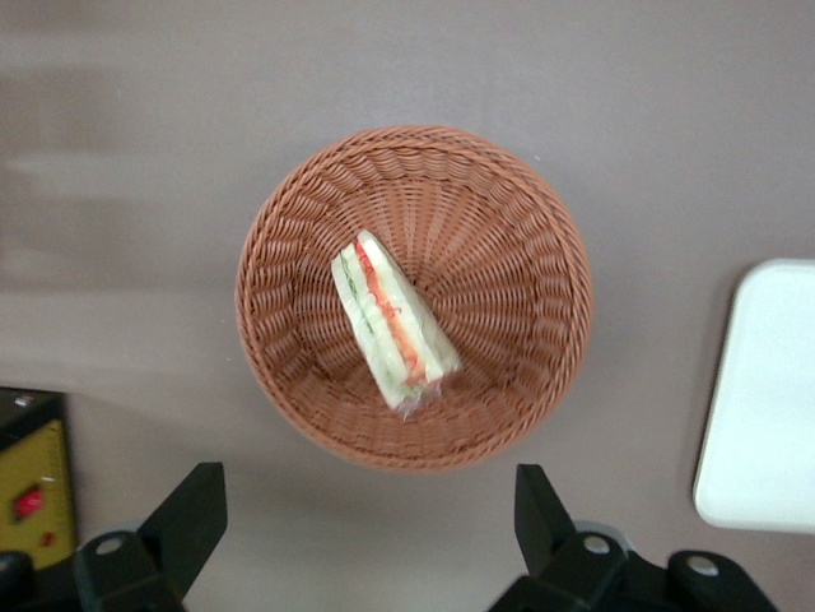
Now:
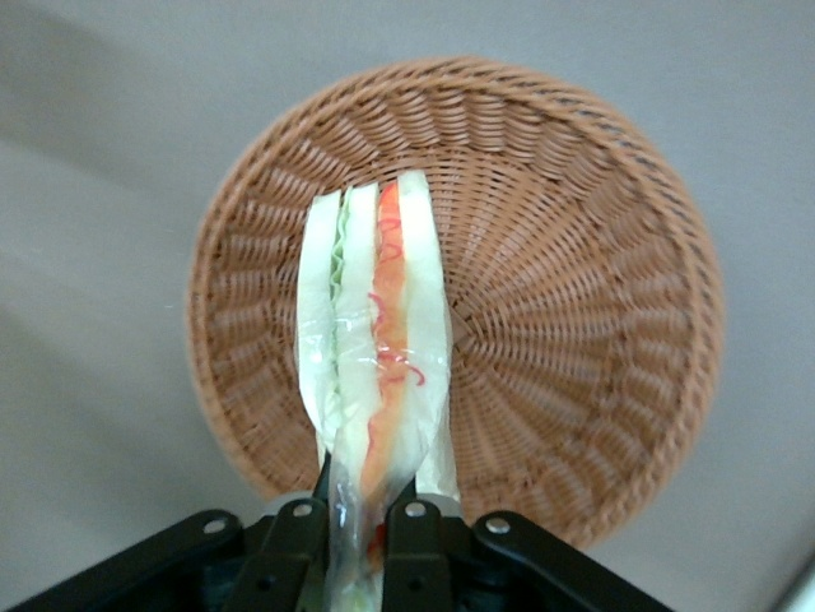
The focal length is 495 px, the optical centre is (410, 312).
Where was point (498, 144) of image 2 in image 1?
[401, 171]
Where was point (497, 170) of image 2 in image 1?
[408, 187]
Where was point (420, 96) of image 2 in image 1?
[340, 165]
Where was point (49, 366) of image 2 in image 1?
[161, 432]
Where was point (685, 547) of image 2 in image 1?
[633, 384]
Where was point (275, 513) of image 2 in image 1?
on the gripper
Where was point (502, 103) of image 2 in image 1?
[390, 151]
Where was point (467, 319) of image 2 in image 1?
[426, 289]
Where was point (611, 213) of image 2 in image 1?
[487, 188]
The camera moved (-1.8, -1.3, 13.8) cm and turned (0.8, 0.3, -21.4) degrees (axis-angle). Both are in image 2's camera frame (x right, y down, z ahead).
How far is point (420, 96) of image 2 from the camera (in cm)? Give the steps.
In image 1: (340, 165)
Lens distortion: small
Corrected for the turn = (340, 165) rotated by (-0.8, -0.3, 21.4) degrees = (395, 156)
Parallax in y = 156 − 96 = 60 px
Pixels from centre = 156 − 312 = -156 px
Depth = (focal length × move down − pixels from centre × move ahead) ÷ parallax = (495 × (-1.3) − (-156) × 13.8) ÷ 60 = (-643.5 − (-2152.8)) ÷ 60 = 1509.3 ÷ 60 = 25.2 cm
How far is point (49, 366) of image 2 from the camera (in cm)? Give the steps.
In image 1: (161, 432)
Lens distortion: small
Corrected for the turn = (161, 432) rotated by (-0.8, -0.3, 21.4) degrees = (129, 339)
Parallax in x = 129 − 49 = 80 px
Pixels from centre = 129 − 410 = -281 px
Depth = (focal length × move right − pixels from centre × move ahead) ÷ parallax = (495 × (-1.8) − (-281) × 13.8) ÷ 80 = (-891 − (-3877.8)) ÷ 80 = 2986.8 ÷ 80 = 37.3 cm
